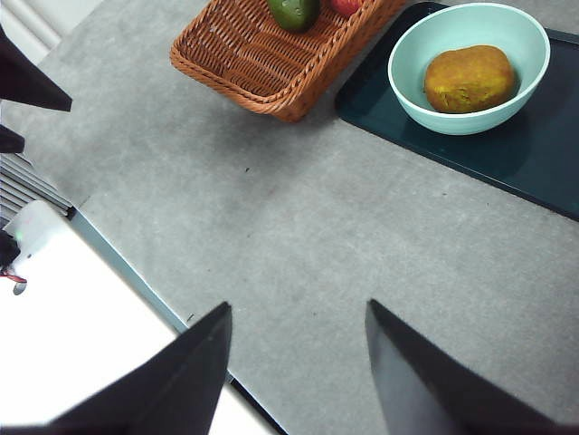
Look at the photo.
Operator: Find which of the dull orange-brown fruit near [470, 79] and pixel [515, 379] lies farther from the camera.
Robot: the dull orange-brown fruit near [470, 79]
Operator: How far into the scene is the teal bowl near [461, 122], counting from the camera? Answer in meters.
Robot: 0.313 m
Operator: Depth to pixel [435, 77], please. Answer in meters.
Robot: 0.341 m
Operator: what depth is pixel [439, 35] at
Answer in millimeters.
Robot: 369 mm
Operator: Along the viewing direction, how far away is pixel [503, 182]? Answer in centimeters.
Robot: 32.7 cm
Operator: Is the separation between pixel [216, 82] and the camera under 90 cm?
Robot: yep
